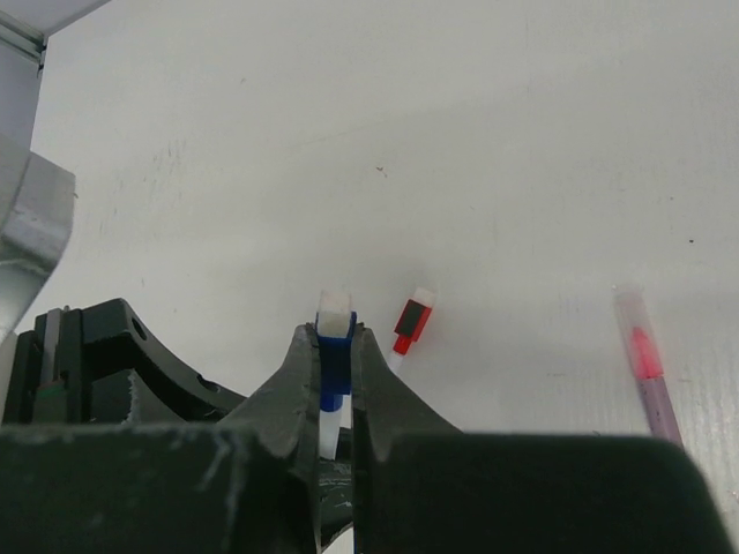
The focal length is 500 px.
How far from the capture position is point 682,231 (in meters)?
0.261

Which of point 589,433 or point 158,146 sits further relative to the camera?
point 158,146

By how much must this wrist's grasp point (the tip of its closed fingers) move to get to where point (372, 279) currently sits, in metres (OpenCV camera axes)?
(0.010, -0.017, 0.188)

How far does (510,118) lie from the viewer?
316mm

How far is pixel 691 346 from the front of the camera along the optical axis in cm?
24.9

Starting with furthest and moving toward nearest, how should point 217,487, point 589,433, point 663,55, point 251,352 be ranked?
point 251,352 → point 663,55 → point 589,433 → point 217,487

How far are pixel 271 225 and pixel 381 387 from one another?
0.306 metres

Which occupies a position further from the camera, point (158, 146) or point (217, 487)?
point (158, 146)

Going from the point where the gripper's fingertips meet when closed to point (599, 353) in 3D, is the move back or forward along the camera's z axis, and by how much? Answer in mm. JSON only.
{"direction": "forward", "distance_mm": 117}

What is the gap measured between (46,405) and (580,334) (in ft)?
0.812

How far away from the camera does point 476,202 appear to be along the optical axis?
1.032ft

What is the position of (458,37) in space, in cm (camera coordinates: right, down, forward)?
(6.1, -16.4, 34.5)

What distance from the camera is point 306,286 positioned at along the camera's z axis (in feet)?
1.181

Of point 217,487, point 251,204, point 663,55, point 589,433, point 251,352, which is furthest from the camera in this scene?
point 251,204

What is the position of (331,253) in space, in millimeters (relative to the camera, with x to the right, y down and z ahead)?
(-27, -17, 356)

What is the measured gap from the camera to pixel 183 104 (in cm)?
47.2

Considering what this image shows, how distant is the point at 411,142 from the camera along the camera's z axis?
34.5 centimetres

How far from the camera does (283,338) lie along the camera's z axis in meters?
0.360

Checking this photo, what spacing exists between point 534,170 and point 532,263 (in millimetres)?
57

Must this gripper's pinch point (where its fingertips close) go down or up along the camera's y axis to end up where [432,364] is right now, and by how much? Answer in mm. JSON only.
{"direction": "down", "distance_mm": 34}

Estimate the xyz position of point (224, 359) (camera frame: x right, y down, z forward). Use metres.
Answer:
(-0.113, 0.064, 0.382)

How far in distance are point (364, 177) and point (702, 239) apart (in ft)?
0.672

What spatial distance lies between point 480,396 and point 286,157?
234mm

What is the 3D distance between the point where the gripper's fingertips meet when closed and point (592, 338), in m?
0.175

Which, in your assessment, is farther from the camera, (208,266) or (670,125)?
(208,266)

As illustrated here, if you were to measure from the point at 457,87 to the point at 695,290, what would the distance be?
18.8cm

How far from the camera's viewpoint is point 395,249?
1.094 ft
